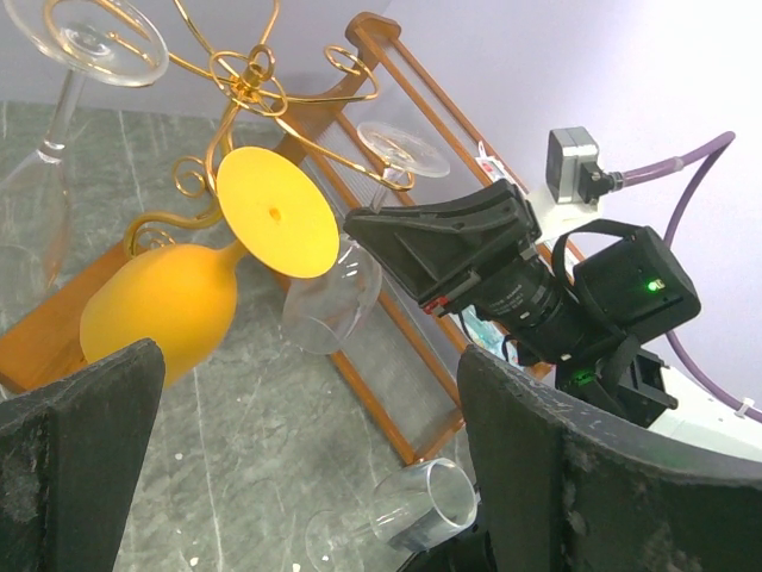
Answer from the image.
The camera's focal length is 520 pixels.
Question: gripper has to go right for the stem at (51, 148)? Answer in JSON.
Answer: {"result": false}

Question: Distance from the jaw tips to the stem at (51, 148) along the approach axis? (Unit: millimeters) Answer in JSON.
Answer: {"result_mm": 153}

